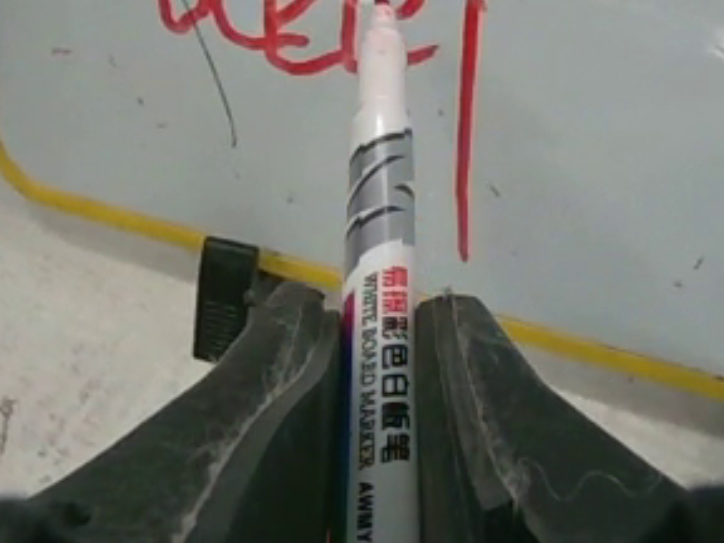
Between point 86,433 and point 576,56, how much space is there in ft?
0.520

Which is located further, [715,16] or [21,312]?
[21,312]

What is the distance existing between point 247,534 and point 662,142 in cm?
16.3

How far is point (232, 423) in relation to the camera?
9.5 cm

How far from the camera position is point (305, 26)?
0.229 meters

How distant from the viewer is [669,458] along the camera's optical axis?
25.9 cm

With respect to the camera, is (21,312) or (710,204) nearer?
(710,204)

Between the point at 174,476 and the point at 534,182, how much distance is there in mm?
158

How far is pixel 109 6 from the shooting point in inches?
9.60

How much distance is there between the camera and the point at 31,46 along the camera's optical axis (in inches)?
10.13

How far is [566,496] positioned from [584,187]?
0.153 metres

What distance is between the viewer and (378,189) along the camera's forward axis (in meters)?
0.157

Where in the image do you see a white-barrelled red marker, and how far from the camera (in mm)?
(378, 207), 154 mm

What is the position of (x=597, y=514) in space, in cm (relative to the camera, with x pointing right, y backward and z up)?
(1.6, -7.4, -1.6)

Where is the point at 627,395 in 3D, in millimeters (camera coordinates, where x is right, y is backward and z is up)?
(64, -265, -30)

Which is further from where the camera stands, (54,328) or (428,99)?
(54,328)

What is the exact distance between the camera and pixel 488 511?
74 mm

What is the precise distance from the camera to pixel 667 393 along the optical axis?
0.862 feet
